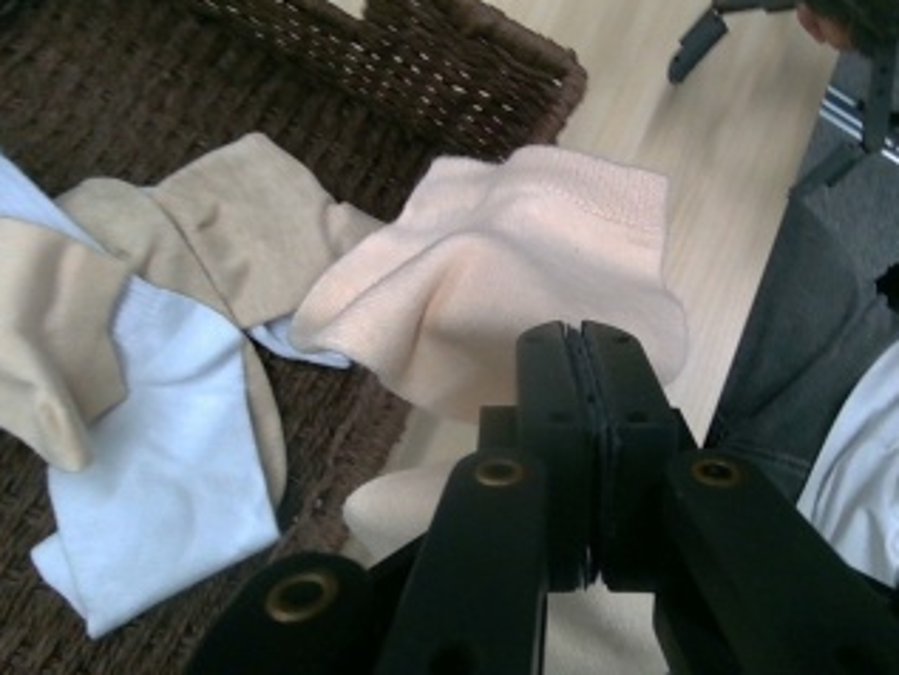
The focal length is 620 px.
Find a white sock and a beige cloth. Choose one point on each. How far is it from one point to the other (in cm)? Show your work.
White sock: at (165, 517), depth ≈ 25.3 cm
Beige cloth: at (18, 290), depth ≈ 22.3 cm
Gap across the image ≈ 9.9 cm
Depth gap = 25.3 - 22.3 = 3.0 cm
Straight-line distance = sqrt(gap across the image^2 + depth gap^2) = sqrt(9.9^2 + 3.0^2) = 10.3 cm
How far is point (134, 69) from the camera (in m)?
0.300
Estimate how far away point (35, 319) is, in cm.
22.8
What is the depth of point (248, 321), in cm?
28.1
